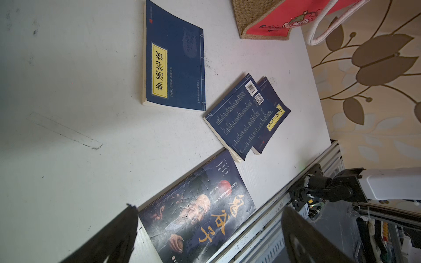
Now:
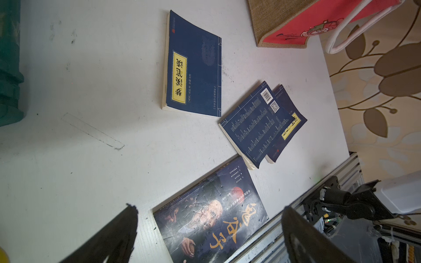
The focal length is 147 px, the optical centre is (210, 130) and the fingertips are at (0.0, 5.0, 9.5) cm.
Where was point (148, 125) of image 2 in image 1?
[128, 122]
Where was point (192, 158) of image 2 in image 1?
[177, 154]
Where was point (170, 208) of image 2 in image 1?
[155, 206]
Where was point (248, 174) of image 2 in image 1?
[235, 167]
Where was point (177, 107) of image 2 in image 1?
[159, 102]
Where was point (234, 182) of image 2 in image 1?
[221, 175]
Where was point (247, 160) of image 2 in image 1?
[233, 153]
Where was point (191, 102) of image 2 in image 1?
[174, 97]
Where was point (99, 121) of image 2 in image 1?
[72, 120]
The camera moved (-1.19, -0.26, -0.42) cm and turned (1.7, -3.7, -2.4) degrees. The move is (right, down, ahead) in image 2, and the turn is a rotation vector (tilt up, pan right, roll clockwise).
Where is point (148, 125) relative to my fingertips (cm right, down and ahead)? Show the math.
Match in image 1: (128, 122)
Lens distortion: small
With the camera's turn undone = (128, 122) rotated by (-1.7, 3.7, 2.4) degrees = (140, 123)
Parallax in x = 140 - 148 = -8 px, too small to triangulate
Depth by eye ≈ 26.9 cm
Right of the camera = (x - centre x) · depth / focal length = (148 - 210) · 26.9 / 147 = -11.3 cm
Down from the camera = (y - centre y) · depth / focal length = (125 - 130) · 26.9 / 147 = -0.9 cm
From the fingertips = (right, down, depth) - fingertips = (-11.3, -0.9, 26.9) - (0.0, 5.0, 9.5) = (-11.3, -5.9, 17.4) cm
If I closed now, would that point be between the fingertips? no
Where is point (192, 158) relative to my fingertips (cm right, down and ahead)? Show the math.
Match in image 1: (177, 154)
Lens distortion: small
With the camera's turn undone = (177, 154) rotated by (-1.7, 3.7, 2.4) degrees = (186, 157)
Parallax in x = 186 - 192 = -6 px, too small to triangulate
Depth by eye ≈ 29.9 cm
Right of the camera ≈ -3.6 cm
Down from the camera ≈ 5.2 cm
From the fingertips = (right, down, depth) - fingertips = (-3.6, 5.2, 29.9) - (0.0, 5.0, 9.5) = (-3.6, 0.2, 20.4) cm
If I closed now, would that point be between the fingertips? no
